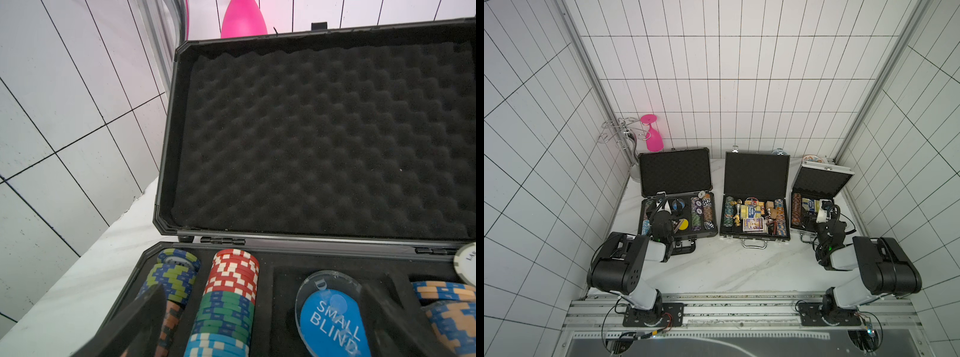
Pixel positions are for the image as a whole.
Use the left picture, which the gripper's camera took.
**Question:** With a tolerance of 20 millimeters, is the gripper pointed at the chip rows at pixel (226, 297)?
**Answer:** No.

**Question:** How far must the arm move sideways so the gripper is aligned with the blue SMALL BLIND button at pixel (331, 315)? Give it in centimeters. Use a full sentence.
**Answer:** Centering the tool tip on the blue SMALL BLIND button at pixel (331, 315) calls for a sideways translation of 5.3 centimeters right.

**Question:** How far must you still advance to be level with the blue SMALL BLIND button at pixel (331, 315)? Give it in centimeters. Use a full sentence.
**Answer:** The forward distance from the fingertips along the gripper's pointing direction to the blue SMALL BLIND button at pixel (331, 315) is 2.0 centimeters.

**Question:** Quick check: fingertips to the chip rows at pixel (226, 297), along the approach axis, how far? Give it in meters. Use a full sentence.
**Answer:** The approach depth from the fingertips to the chip rows at pixel (226, 297) is about 0.016 meters.

